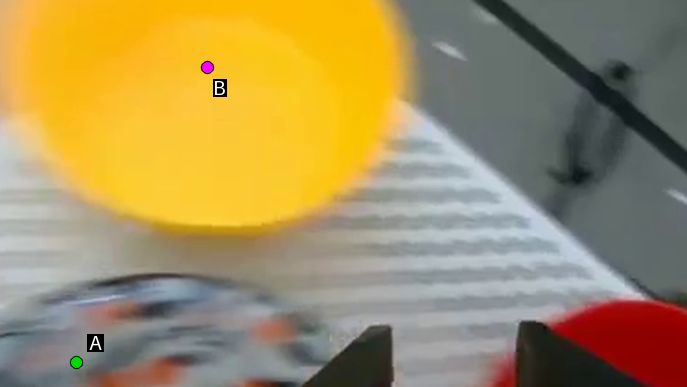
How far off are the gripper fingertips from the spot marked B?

7 inches

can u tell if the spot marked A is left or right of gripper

Left

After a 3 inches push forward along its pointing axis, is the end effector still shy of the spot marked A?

No

